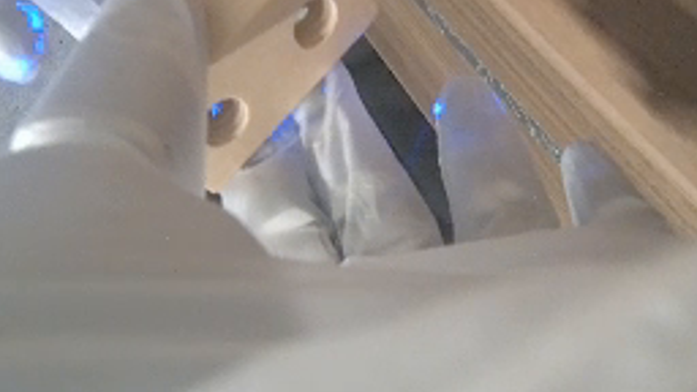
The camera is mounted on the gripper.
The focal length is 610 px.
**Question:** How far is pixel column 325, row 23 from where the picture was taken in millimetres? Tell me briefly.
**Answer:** Looks like 145 millimeters.

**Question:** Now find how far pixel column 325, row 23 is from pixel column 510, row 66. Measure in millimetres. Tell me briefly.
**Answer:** About 198 millimeters apart.

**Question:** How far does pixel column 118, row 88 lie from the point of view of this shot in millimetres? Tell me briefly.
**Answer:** Estimated at 94 millimeters.

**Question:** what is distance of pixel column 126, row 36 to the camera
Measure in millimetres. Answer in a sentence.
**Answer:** I'd say 104 millimeters.

